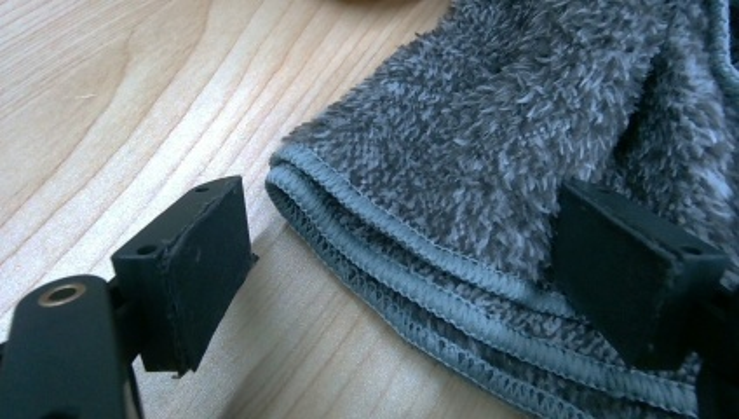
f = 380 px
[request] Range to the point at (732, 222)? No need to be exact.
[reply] 87 mm
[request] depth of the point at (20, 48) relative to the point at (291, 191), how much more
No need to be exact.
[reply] 24 mm
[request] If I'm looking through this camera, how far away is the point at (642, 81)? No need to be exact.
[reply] 102 mm
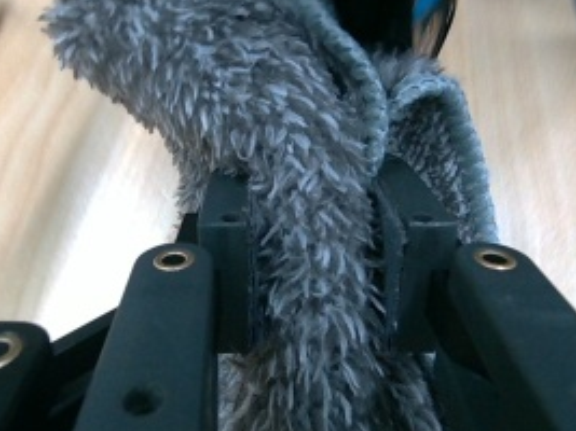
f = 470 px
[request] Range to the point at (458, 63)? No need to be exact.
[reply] 211 mm
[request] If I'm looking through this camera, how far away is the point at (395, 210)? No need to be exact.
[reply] 85 mm
